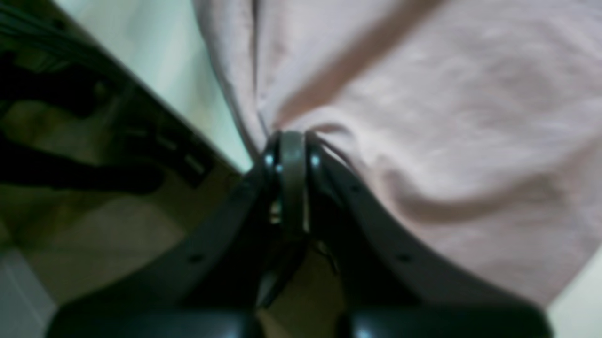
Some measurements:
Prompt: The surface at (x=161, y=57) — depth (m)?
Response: 0.150 metres or so.

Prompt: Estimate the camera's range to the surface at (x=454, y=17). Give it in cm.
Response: Close to 12.9 centimetres.

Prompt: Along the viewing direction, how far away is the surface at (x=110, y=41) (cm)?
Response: Looks like 15.5 centimetres.

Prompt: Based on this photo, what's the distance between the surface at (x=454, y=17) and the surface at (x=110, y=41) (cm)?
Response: Looks like 19.4 centimetres.

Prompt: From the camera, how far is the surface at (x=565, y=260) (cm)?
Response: Estimated at 11.1 centimetres.

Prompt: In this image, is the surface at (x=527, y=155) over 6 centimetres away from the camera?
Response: yes

